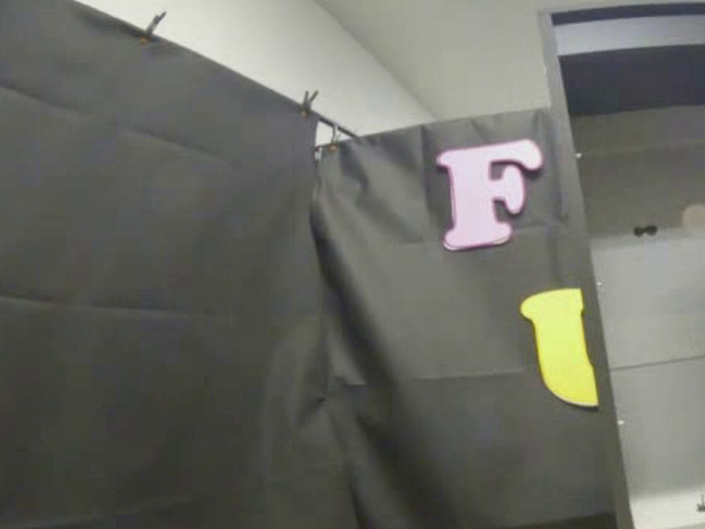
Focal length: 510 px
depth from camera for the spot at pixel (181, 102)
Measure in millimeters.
Approx. 1131 millimetres.
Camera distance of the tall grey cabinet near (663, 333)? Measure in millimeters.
Approx. 616 millimetres.
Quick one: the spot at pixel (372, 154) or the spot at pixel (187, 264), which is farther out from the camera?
The spot at pixel (372, 154).
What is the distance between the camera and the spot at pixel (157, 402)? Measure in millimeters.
Approx. 878 millimetres.
